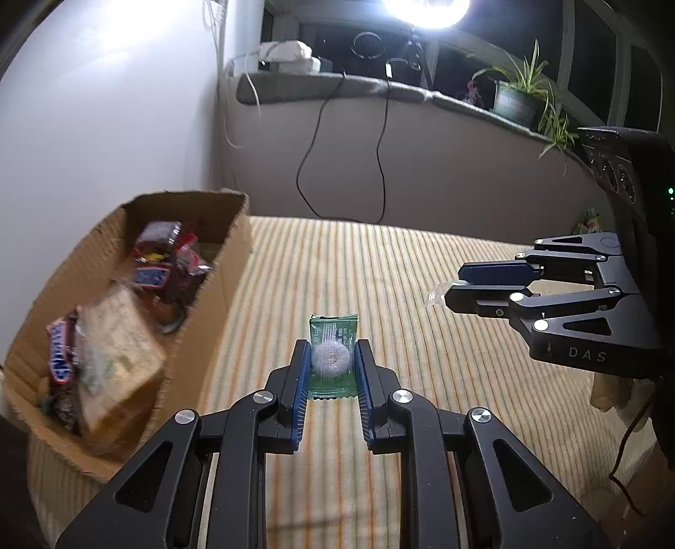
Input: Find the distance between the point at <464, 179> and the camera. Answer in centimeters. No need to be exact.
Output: 57 centimeters
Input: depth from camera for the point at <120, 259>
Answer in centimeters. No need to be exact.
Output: 22 centimeters
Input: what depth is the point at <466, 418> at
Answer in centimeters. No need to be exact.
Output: 7 centimeters
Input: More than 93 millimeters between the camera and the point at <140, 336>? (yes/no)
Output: yes
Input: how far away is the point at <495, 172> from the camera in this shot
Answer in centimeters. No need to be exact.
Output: 55 centimeters
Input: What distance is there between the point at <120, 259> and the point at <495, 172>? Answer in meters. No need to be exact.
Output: 0.79 meters
